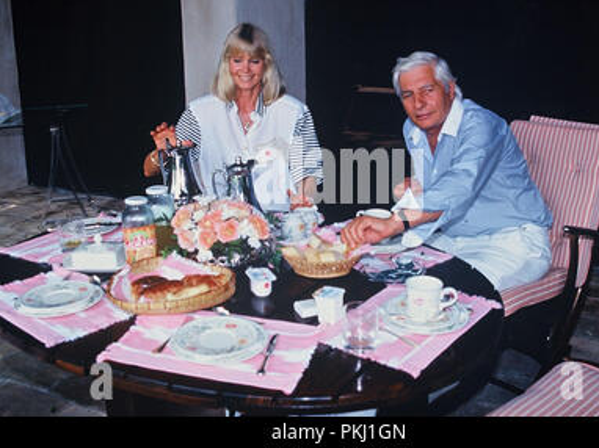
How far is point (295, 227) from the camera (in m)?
2.049
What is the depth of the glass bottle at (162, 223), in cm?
202.5
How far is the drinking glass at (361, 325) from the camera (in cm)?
148.2
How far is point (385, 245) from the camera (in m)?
2.064
